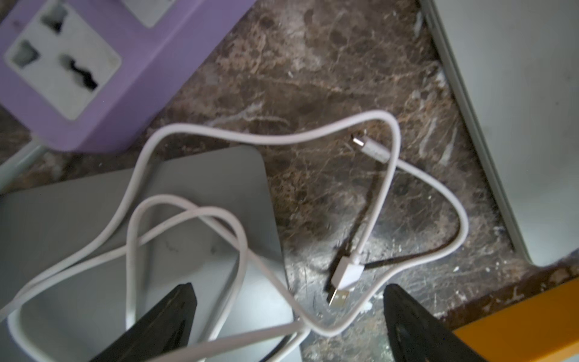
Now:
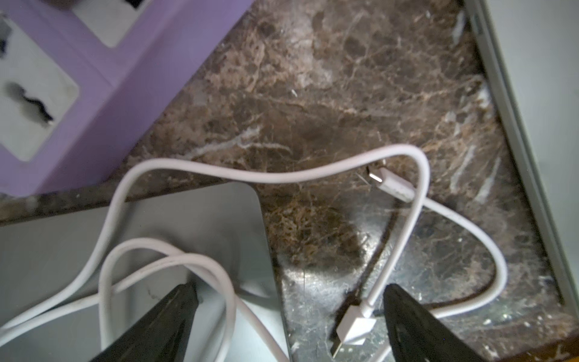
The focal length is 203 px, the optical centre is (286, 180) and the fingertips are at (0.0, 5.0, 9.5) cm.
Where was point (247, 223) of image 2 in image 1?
[253, 182]
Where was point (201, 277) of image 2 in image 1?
[215, 230]
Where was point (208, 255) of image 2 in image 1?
[222, 207]
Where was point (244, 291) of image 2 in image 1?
[252, 243]
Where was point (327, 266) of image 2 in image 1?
[321, 223]
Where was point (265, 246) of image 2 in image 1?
[270, 203]
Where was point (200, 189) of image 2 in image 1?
[213, 152]
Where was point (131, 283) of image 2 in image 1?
[154, 235]
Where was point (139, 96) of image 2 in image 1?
[166, 71]
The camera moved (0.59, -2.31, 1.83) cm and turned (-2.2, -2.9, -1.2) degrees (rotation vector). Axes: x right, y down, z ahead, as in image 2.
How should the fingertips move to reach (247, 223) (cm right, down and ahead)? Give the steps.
Match in image 1: (253, 182)
Lens distortion: small
With the camera's turn undone = (253, 182) rotated by (2.2, 2.9, 1.2) degrees = (264, 174)
Parallax in y = 174 - 223 = -49 px
Pixels from centre = 174 - 180 = -6 px
Depth = (focal length * move down - pixels from centre * move ahead) / parallax = (203 * (-2.31) - (-6) * 1.83) / (-49) = (-468.93 - (-10.98)) / (-49) = -457.95 / (-49) = 9.3 cm
Right of the camera = (x - centre x) * depth / focal length = (247 - 286) * 9.3 / 203 = -1.8 cm
Down from the camera = (y - centre y) * depth / focal length = (223 - 180) * 9.3 / 203 = 2.0 cm
Offset = (right, down, depth) - fingertips = (-1.8, 2.0, 9.3) - (0.0, 5.0, 9.5) = (-1.8, -3.0, -0.2) cm
Between the fingers? no
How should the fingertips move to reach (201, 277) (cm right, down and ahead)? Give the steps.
Match in image 1: (215, 230)
Lens distortion: small
With the camera's turn undone = (215, 230) rotated by (2.2, 2.9, 1.2) degrees = (226, 220)
Parallax in y = 220 - 277 = -57 px
Pixels from centre = 220 - 180 = 40 px
Depth = (focal length * move down - pixels from centre * move ahead) / parallax = (203 * (-2.31) - 40 * 1.83) / (-57) = (-468.93 - 73.2) / (-57) = -542.13 / (-57) = 9.5 cm
Right of the camera: about -4.0 cm
Down from the camera: about 4.3 cm
Offset = (right, down, depth) - fingertips = (-4.0, 4.3, 9.5) - (0.0, 5.0, 9.5) = (-4.0, -0.7, 0.0) cm
Between the fingers? maybe
